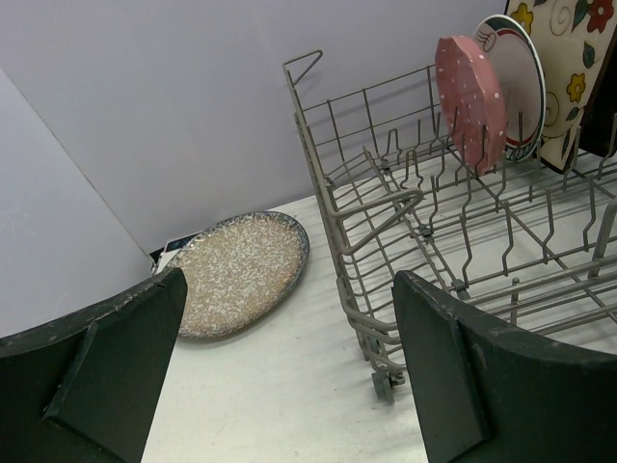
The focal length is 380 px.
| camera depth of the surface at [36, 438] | 7.1 centimeters |
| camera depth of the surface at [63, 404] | 7.5 centimeters |
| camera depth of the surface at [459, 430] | 8.7 centimeters |
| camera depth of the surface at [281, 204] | 75.1 centimeters |
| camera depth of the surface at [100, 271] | 62.0 centimeters |
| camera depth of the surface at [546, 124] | 51.2 centimeters |
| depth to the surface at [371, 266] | 53.0 centimeters |
